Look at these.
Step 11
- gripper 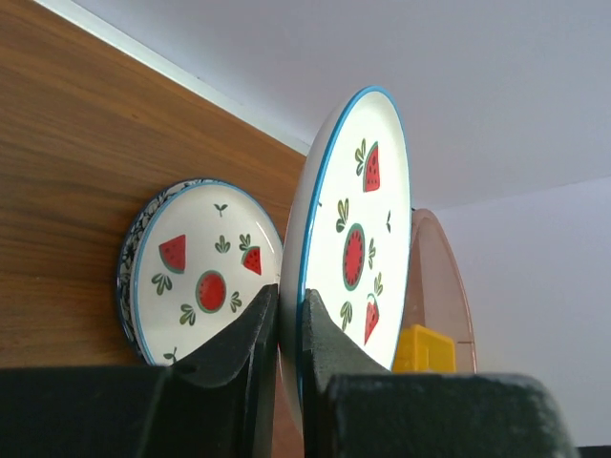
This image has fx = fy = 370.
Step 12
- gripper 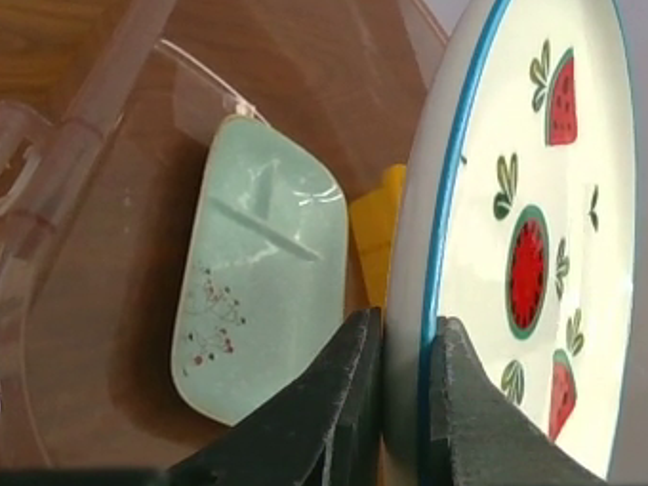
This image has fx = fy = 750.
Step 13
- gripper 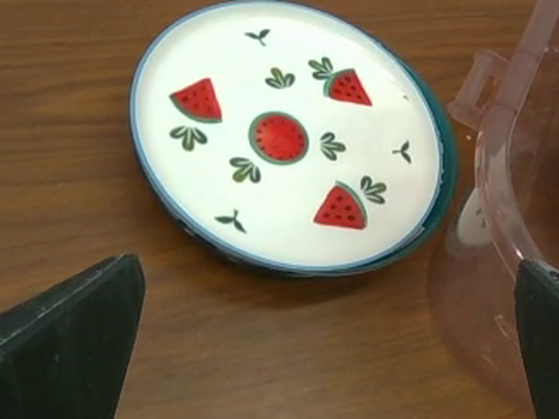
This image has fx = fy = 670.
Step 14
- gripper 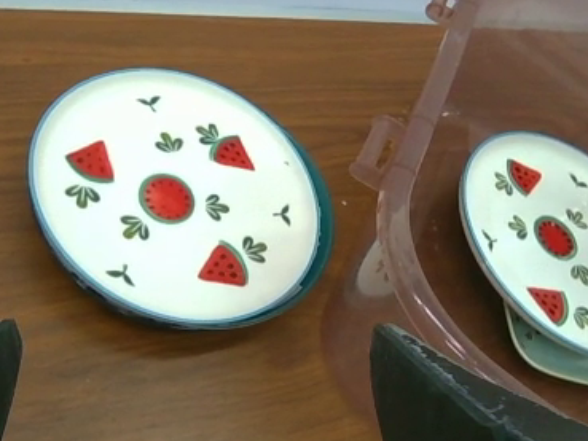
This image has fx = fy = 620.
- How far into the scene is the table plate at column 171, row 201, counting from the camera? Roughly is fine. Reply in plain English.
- From where the picture was taken, the table plate at column 171, row 201 is about 421 millimetres away.
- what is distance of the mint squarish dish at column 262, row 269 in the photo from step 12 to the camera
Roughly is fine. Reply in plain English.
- The depth at the mint squarish dish at column 262, row 269 in the photo from step 12 is 531 millimetres.
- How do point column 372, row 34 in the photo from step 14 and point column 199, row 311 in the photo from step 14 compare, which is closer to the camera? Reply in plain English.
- Measured from the camera, the closer of point column 372, row 34 in the photo from step 14 and point column 199, row 311 in the photo from step 14 is point column 199, row 311 in the photo from step 14.
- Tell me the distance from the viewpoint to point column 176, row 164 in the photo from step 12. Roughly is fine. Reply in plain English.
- The image puts point column 176, row 164 in the photo from step 12 at a depth of 519 millimetres.
